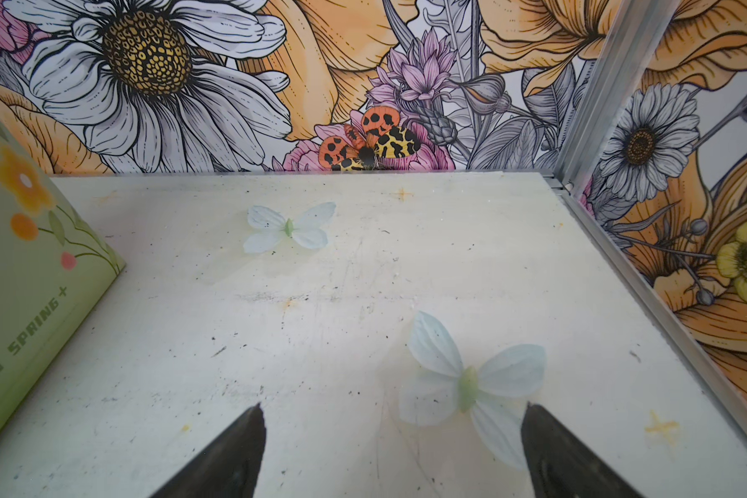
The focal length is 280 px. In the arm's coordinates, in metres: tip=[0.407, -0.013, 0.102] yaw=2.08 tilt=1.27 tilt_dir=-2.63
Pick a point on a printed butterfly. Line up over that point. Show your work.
Printed butterfly: pixel (472, 378)
Where the gripper would land: (392, 484)
Offset right in the image ≈ 0.058 m
Offset up in the image ≈ 0.058 m
Image right, in the arm's axes = (cos(yaw), sin(yaw)) = (cos(2.08), sin(2.08)) = (-0.487, 0.873)
Image up, in the arm's axes = (-sin(yaw), cos(yaw)) = (-0.873, -0.487)
Move = offset right * image right + offset up * image up = 0.058 * (-0.487, 0.873) + 0.058 * (-0.873, -0.487) = (-0.079, 0.022) m
New position = tip + move = (0.407, -0.013) + (-0.079, 0.022) = (0.328, 0.009) m
Distance to move = sqrt((-0.079)^2 + 0.022^2) = 0.082 m
Lined up already (within 0.02 m)? 0.082 >= 0.02, so no
